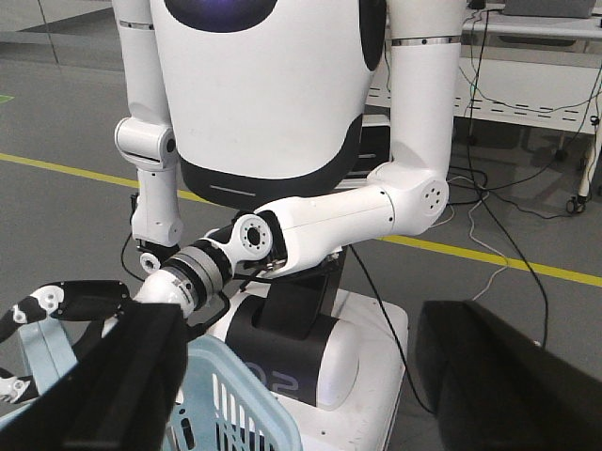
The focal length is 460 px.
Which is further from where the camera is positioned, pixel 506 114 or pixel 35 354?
pixel 506 114

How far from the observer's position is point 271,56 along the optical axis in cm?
55.1

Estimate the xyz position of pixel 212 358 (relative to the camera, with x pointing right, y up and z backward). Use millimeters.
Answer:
(-97, -163, -511)

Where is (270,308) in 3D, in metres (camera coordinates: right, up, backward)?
(-0.066, -0.214, -1.006)

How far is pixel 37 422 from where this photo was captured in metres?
0.079

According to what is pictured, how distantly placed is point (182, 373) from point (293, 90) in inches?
19.26

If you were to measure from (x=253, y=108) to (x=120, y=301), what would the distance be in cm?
29.2

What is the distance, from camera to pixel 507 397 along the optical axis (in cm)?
8.7

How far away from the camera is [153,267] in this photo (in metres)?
0.959

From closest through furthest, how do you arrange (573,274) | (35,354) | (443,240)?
(35,354) < (573,274) < (443,240)

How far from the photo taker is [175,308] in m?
0.118

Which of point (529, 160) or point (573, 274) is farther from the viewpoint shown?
point (529, 160)

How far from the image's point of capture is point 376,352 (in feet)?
3.489

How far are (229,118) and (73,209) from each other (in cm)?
180.7

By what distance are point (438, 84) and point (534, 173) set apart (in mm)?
2114

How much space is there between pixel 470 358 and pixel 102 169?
262.4 centimetres

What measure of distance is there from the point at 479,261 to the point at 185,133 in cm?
148.4

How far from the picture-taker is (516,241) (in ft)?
6.304

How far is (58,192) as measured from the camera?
2283mm

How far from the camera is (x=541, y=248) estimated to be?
6.171 ft

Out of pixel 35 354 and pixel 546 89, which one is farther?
pixel 546 89

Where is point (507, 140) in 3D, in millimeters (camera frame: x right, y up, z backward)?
(1221, 414, -2757)

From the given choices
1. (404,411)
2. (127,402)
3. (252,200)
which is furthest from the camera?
(404,411)
